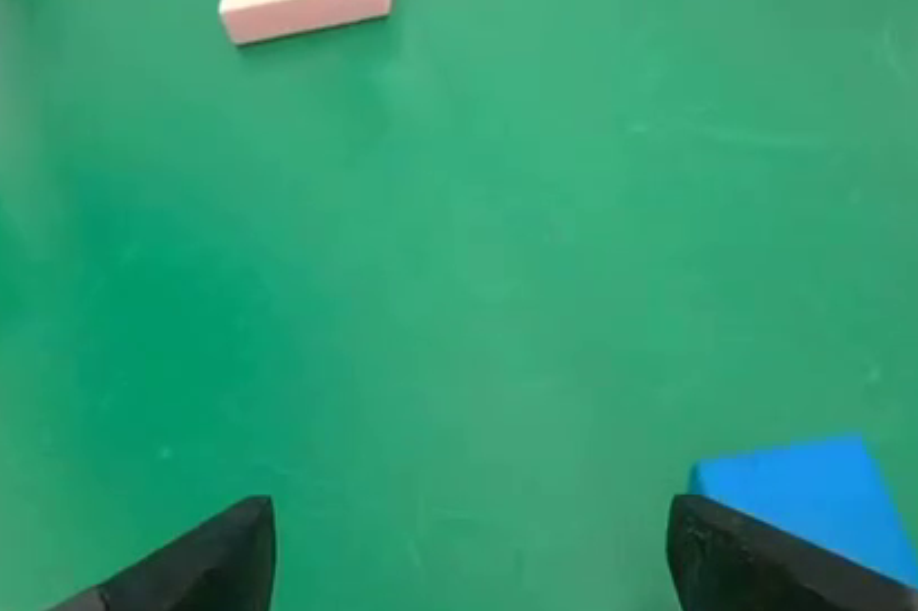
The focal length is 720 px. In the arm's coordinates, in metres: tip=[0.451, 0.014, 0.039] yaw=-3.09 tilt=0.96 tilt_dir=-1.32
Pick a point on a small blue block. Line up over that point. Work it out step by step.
Small blue block: pixel (807, 500)
Where the gripper would land: (509, 602)
Offset right in the image ≈ 0.055 m
Offset up in the image ≈ 0.010 m
Image right, in the arm's axes = (cos(yaw), sin(yaw)) = (cos(-3.09), sin(-3.09)) = (-0.999, -0.052)
Image up, in the arm's axes = (-sin(yaw), cos(yaw)) = (0.052, -0.999)
Move = offset right × image right + offset up × image up = 0.055 × (-0.999, -0.052) + 0.010 × (0.052, -0.999) = (-0.054, -0.013) m
New position = tip + move = (0.451, 0.014) + (-0.054, -0.013) = (0.397, 0.001) m
Distance to move = √((-0.054)² + (-0.013)²) = 0.056 m
Already lined up (within 0.02 m)? 0.056 ≥ 0.02, so no
